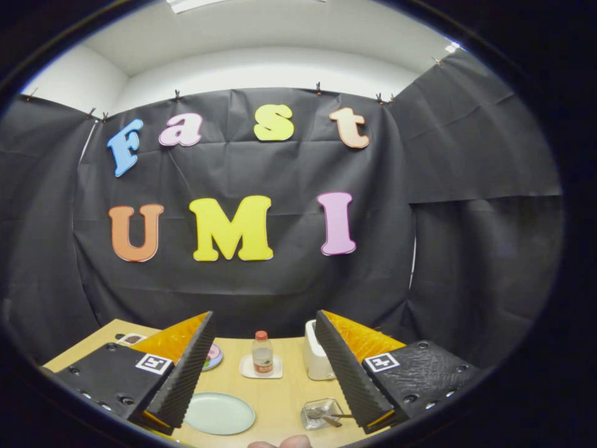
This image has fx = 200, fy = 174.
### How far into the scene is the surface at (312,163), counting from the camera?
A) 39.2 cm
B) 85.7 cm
B) 85.7 cm

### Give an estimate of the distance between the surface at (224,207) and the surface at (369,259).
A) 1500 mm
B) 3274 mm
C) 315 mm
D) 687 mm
D) 687 mm

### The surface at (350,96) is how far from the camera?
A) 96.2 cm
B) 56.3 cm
A) 96.2 cm

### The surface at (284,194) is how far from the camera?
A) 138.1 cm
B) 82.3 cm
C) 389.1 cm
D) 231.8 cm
B) 82.3 cm

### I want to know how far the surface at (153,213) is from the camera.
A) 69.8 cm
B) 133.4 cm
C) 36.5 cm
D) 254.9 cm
A) 69.8 cm

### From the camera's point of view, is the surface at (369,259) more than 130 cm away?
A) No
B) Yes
A) No

